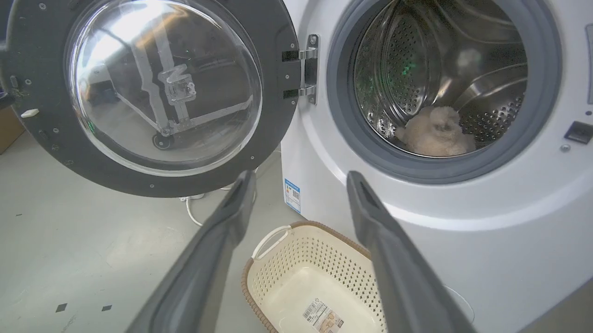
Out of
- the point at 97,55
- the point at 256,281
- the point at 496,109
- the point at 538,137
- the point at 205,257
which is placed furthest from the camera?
the point at 496,109

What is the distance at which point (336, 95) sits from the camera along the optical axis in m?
0.465

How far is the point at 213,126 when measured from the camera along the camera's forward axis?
0.381 meters

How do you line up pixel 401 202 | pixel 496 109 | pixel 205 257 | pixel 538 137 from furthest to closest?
1. pixel 496 109
2. pixel 401 202
3. pixel 538 137
4. pixel 205 257

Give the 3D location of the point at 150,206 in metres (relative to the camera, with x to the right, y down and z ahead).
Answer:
(-0.535, 0.157, 0.832)

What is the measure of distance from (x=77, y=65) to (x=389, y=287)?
437 millimetres

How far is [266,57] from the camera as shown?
0.412m

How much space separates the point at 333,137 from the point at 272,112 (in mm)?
153

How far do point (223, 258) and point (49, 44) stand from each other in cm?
42.7

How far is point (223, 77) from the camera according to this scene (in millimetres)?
344

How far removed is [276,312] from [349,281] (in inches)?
7.38

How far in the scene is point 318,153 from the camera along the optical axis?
55.5cm

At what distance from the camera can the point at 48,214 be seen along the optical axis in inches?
31.34

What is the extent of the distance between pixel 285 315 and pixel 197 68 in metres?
0.544

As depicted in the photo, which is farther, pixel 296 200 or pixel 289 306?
pixel 296 200

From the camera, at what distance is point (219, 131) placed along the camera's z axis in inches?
15.29

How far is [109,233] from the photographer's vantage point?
0.729 meters

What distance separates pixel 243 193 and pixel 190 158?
0.345 meters

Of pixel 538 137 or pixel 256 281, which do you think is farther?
pixel 256 281

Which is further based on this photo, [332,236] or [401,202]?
[332,236]

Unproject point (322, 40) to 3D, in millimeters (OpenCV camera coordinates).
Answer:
(55, -244, 439)

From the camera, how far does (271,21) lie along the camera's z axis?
15.11 inches

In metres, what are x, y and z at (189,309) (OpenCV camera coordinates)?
(-0.026, 0.036, 0.055)
